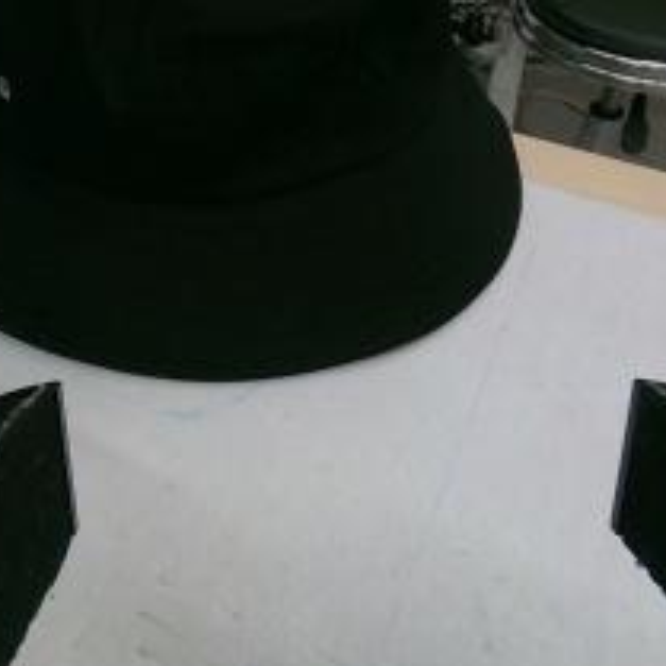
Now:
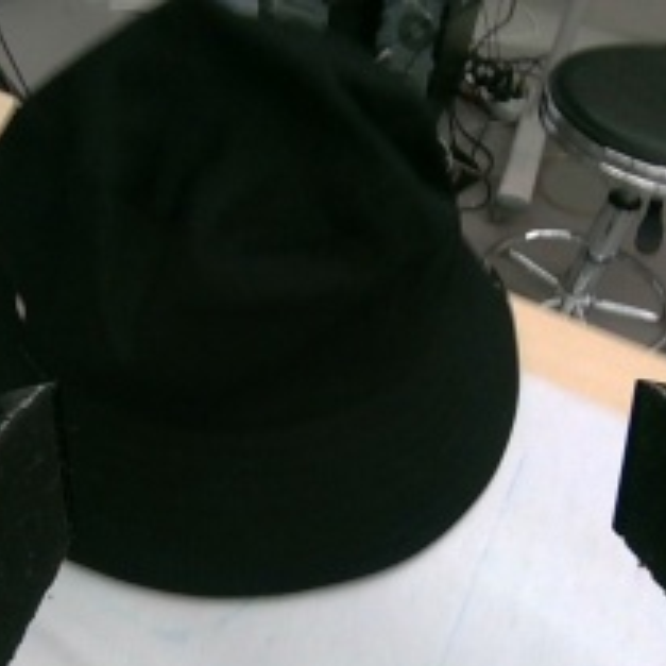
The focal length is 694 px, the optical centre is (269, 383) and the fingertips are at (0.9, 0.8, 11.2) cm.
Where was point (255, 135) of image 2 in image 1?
out of view
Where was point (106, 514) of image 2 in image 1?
[108, 309]
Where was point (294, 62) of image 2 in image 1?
out of view
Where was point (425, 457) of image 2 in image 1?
[434, 233]
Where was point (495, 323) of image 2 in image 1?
[489, 116]
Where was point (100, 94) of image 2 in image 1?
out of view
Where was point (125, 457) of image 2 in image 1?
[124, 245]
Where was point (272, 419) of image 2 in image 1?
[272, 187]
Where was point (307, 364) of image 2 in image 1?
[305, 114]
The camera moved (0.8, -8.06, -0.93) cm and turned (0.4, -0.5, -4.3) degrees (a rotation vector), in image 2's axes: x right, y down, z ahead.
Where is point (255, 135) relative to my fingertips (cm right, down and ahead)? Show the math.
Match in image 1: out of view, so can't triangulate
Depth by eye ≈ 22.7 cm
Right of the camera = (x - centre x) × depth / focal length = (255 - 269) × 22.7 / 694 = -0.5 cm
Down from the camera = (y - centre y) × depth / focal length = (135 - 383) × 22.7 / 694 = -8.1 cm
Offset = (right, down, depth) - fingertips = (-0.5, -8.1, 22.7) - (0.9, 0.8, 11.2) = (-1.4, -8.9, 11.5) cm
Would closing now pinch that exact spot? no
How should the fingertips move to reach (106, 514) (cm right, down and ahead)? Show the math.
Match in image 1: (108, 309)
Lens distortion: small
With the camera's turn undone = (108, 309) rotated by (-0.4, 0.5, 4.3) degrees = (120, 302)
Parallax in y = 302 - 514 = -212 px
Pixels from centre = 302 - 383 = -81 px
Depth = (focal length × move down - pixels from centre × move ahead) / parallax = (694 × (-8.06) - (-81) × (-0.93)) / (-212) = (-5593.64 - 75.33) / (-212) = -5668.97 / (-212) = 26.7 cm
Right of the camera = (x - centre x) × depth / focal length = (106 - 269) × 26.7 / 694 = -6.3 cm
Down from the camera = (y - centre y) × depth / focal length = (514 - 383) × 26.7 / 694 = 5.0 cm
Offset = (right, down, depth) - fingertips = (-6.3, 5.0, 26.7) - (0.9, 0.8, 11.2) = (-7.2, 4.2, 15.5) cm
Would closing now pinch that exact spot? no
